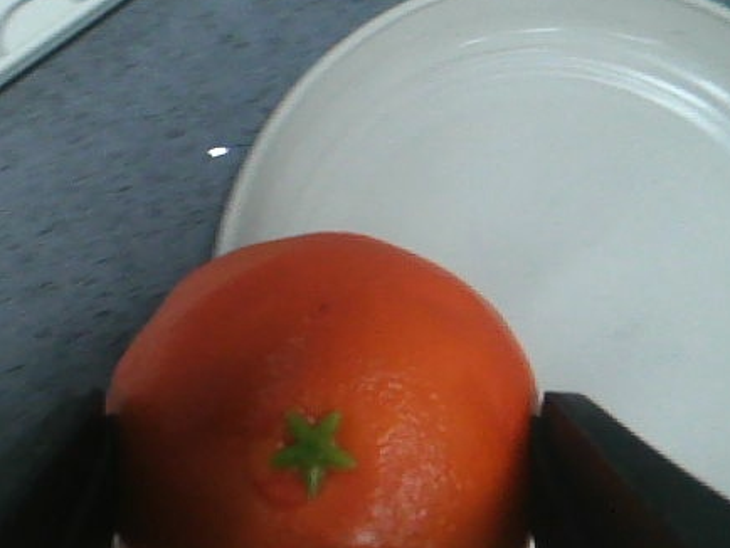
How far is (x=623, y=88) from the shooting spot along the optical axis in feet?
0.861

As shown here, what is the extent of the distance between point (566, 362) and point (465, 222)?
50 millimetres

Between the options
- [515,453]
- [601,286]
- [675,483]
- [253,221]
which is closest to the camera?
[675,483]

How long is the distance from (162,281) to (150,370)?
124 mm

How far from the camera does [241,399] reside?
102mm

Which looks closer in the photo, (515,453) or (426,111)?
(515,453)

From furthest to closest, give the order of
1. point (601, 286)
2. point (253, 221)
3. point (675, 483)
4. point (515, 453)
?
point (601, 286)
point (253, 221)
point (515, 453)
point (675, 483)

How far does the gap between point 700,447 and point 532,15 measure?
0.436 ft

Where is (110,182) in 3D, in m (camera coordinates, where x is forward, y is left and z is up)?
(0.238, 0.075, 0.027)

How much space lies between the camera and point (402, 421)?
0.102m

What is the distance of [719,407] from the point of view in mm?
241

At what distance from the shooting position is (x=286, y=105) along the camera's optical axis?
0.222 metres

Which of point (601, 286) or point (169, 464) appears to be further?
point (601, 286)

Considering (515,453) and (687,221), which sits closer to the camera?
(515,453)

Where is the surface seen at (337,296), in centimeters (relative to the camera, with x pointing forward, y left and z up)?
(10.9, 0.4, -0.3)

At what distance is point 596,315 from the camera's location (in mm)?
245

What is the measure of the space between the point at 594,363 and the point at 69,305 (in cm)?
14.9

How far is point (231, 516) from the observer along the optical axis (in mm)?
98

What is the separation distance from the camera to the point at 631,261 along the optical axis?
0.251m

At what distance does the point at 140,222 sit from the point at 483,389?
0.501ft

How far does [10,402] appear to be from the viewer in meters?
0.216

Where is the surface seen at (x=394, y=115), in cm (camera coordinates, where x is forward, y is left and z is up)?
(24.6, -0.9, 4.8)
